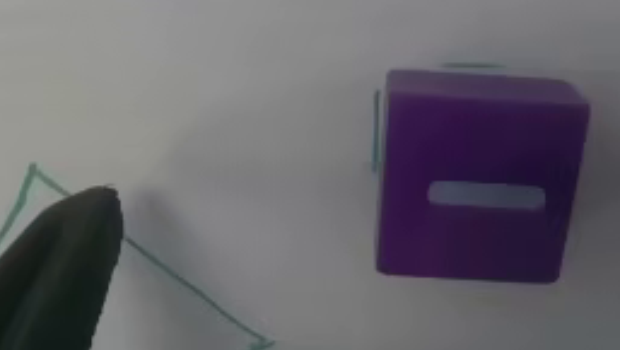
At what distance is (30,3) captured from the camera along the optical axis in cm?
12.9

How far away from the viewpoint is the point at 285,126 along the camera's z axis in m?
0.13

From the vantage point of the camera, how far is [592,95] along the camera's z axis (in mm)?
128

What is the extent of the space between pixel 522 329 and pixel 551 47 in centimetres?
5.2

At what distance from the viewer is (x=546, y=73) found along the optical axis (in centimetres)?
12.8

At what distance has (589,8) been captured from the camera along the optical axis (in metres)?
0.12

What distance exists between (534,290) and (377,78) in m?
0.05

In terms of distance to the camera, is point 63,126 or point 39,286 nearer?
point 39,286

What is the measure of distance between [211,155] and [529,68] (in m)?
0.06

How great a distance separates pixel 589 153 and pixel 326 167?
4.5 centimetres

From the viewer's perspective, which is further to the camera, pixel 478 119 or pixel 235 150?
pixel 235 150

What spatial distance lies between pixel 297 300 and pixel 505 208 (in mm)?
45

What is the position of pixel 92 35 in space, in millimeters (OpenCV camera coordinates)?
(-34, -22, 130)

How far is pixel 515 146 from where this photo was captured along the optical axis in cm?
11.5

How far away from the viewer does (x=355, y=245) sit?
14.0cm

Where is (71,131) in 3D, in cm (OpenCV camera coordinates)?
(-4.0, -0.7, 13.5)

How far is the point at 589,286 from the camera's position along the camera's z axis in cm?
14.0

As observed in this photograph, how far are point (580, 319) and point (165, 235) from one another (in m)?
0.08

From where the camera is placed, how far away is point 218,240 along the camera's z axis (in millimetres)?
141

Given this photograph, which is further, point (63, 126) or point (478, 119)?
point (63, 126)

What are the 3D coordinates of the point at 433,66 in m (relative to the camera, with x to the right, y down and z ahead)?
(0.020, -0.017, 0.128)
